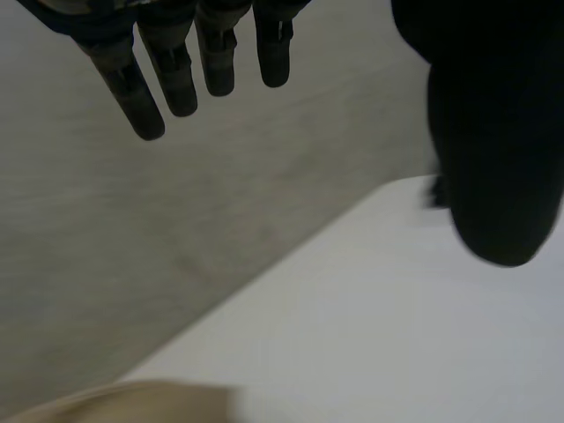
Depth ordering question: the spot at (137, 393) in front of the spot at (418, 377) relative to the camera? yes
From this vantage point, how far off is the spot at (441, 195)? about 713 millimetres
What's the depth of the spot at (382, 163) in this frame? about 969 millimetres
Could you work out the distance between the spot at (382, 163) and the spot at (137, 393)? about 852 millimetres
